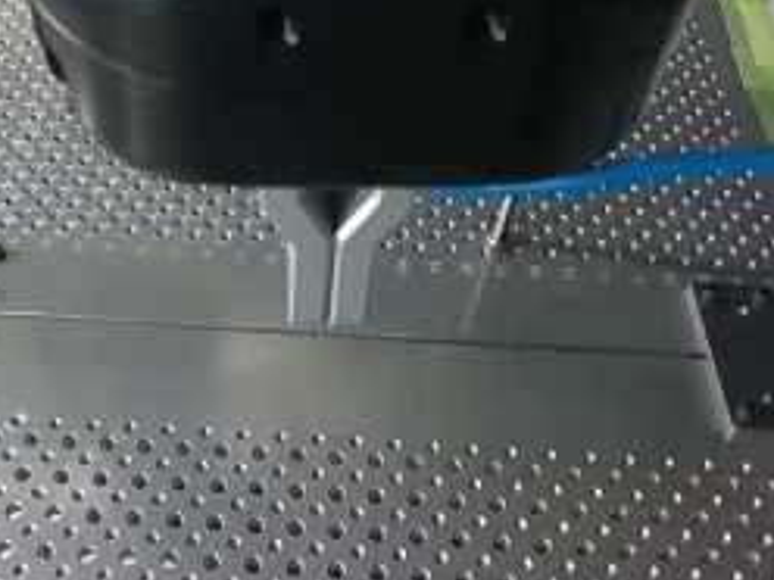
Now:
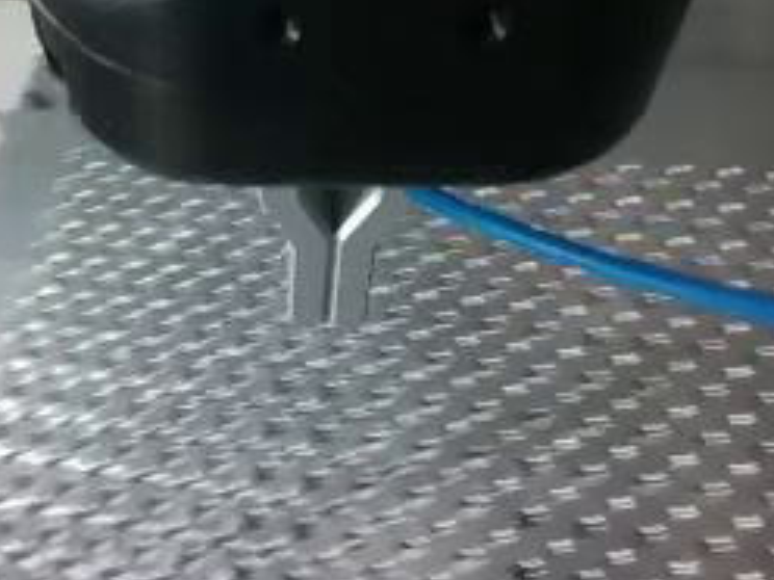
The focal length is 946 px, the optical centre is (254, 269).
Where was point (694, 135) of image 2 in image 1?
[71, 391]
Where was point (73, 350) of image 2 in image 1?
out of view
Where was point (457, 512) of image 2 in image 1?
out of view
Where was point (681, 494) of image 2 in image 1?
out of view
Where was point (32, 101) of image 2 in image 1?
out of view
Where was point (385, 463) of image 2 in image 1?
out of view
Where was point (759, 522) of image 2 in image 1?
out of view
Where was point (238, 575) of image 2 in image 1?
out of view
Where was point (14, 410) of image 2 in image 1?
out of view
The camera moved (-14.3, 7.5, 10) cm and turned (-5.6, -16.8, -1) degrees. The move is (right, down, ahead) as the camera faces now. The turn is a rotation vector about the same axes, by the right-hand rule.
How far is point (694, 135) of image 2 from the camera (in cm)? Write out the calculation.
Same point in image 1: (71, 391)
Lens distortion: small
With the camera's turn undone = (71, 391) rotated by (5.6, 16.8, 1) degrees = (350, 296)
Shift in x = 350 - 694 = -344 px
Pixels from centre = 350 - 254 = 96 px
Depth = (focal length * move right - pixels from centre * move ahead) / shift = (946 * (-14.3) - 96 * 10) / (-344) = (-13527.8 - 960) / (-344) = -14487.8 / (-344) = 42.1 cm
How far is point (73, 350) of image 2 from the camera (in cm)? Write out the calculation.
Same point in image 1: out of view, so can't triangulate
Depth by eye ≈ 42.9 cm
